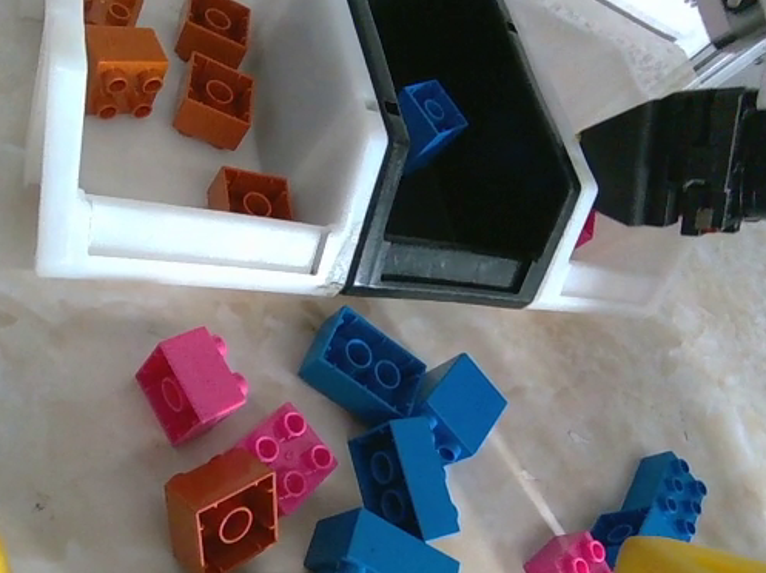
**Does the blue lego at x=362, y=555 sit sideways between the blocky pink plastic lego at x=187, y=381 and the image's left edge? Return JSON.**
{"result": "no"}

**Before grasping, the arm should get the blocky pink plastic lego at x=187, y=381 into the image centre. Should the camera yaw right or left? Return JSON.**
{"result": "left"}

